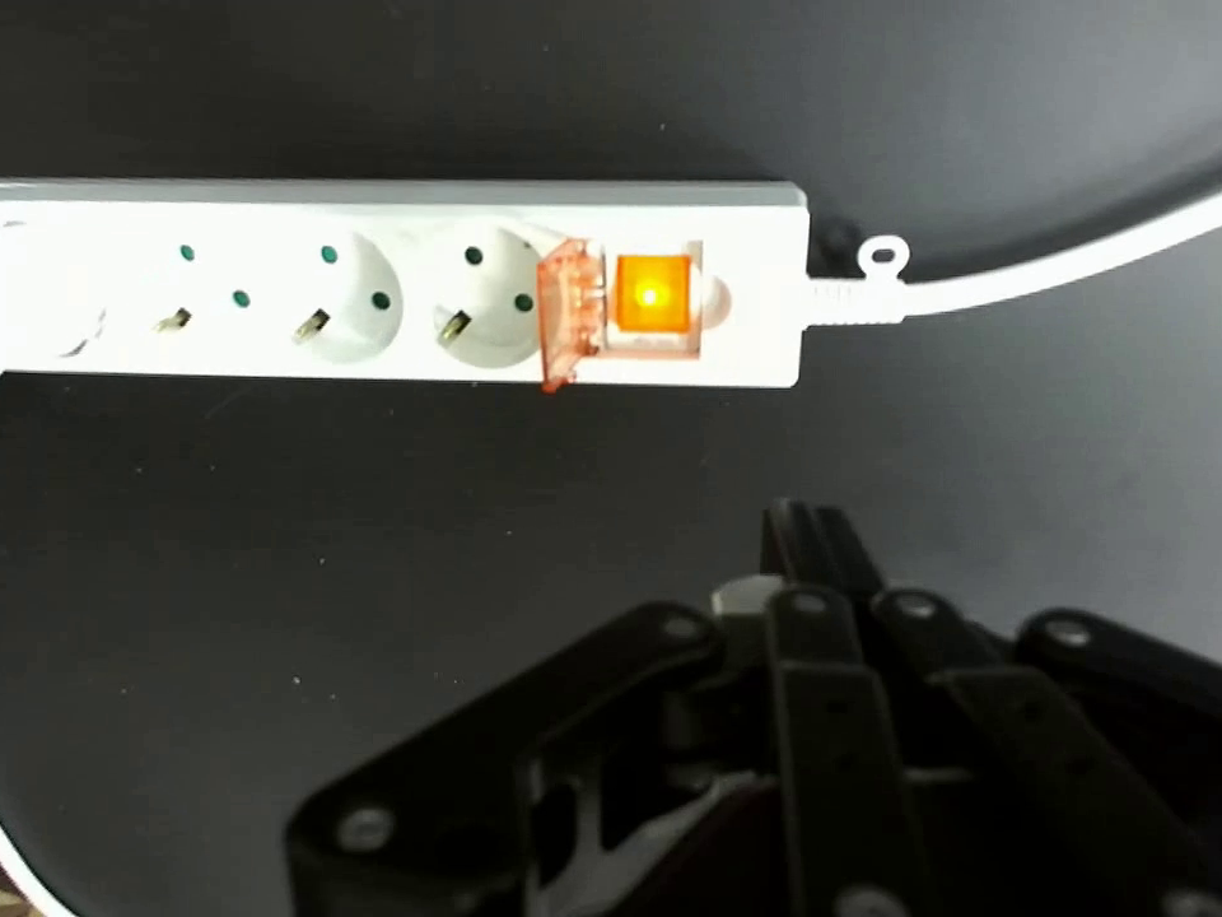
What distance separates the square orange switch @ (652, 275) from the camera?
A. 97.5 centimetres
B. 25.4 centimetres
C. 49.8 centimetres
B
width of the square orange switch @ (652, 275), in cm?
2.0 centimetres
